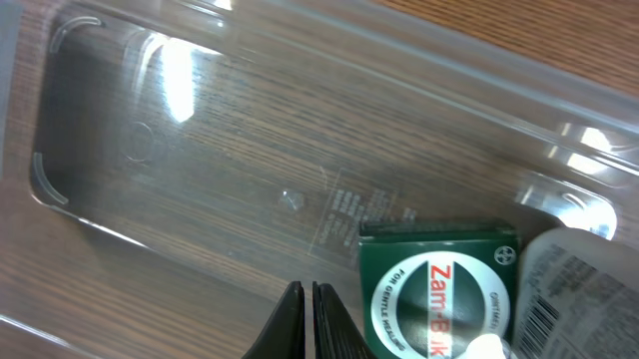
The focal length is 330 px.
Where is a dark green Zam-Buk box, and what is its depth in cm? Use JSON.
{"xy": [437, 267], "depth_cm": 13.1}
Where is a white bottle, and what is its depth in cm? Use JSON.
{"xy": [577, 300], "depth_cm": 11.3}
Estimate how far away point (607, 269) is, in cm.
11.1
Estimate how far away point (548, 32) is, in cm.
13.8
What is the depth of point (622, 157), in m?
0.14
